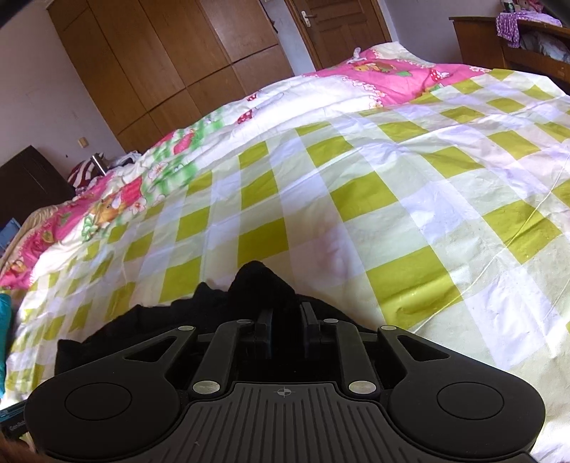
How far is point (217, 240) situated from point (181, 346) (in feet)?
0.81

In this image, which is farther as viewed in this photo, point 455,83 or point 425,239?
point 455,83

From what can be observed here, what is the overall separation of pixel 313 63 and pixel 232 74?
3.022ft

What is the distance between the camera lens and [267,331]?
97mm

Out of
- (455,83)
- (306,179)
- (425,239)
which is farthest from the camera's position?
(455,83)

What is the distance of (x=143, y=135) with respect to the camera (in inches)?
78.27

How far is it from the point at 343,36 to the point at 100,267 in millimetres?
2808

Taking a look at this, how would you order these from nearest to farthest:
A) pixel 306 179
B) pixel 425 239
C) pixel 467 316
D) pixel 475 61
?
pixel 467 316 → pixel 425 239 → pixel 306 179 → pixel 475 61

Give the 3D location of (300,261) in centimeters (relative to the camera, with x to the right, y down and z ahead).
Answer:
(1.3, 1.3, 22.8)

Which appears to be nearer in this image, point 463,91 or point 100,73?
point 463,91

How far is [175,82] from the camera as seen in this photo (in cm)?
173.0

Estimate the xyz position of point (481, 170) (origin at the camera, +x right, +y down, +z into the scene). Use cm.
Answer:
(19.5, -7.6, 20.4)

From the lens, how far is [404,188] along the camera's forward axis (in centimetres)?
22.7

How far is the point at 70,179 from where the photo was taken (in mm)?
1259

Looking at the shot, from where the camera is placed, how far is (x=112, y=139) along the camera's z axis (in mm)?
1908

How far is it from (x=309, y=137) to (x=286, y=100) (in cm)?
17.4

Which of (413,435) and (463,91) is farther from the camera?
(463,91)

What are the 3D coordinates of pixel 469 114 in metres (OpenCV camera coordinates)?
(0.273, -0.195, 0.287)

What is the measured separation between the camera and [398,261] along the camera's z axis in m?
0.18

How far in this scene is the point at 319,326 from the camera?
0.328ft

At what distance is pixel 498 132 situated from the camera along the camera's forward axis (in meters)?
0.23

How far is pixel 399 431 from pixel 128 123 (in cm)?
260.2

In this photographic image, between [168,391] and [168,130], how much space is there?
7.931 ft
